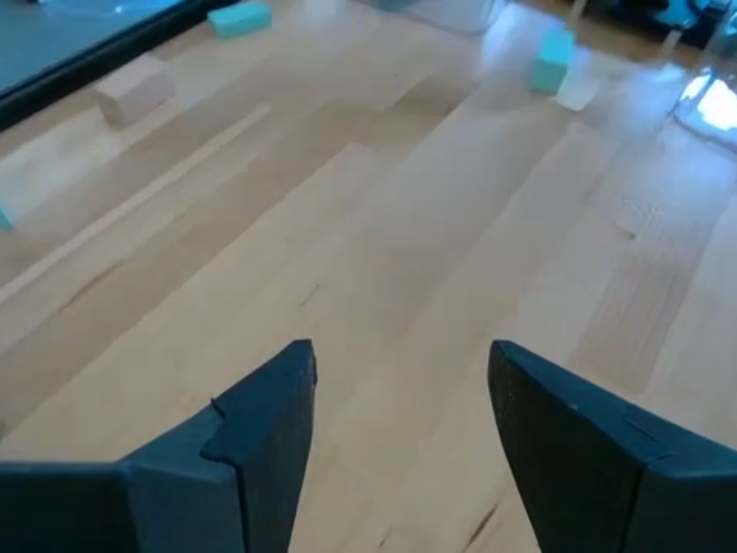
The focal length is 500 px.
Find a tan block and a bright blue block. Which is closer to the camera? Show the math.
Tan block: at (135, 86), depth ≈ 42.7 cm
Bright blue block: at (548, 71), depth ≈ 47.8 cm
Compare the depths: 42.7 < 47.8
Answer: tan block
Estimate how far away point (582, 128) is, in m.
0.46
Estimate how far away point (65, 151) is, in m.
0.41
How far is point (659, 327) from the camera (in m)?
0.34
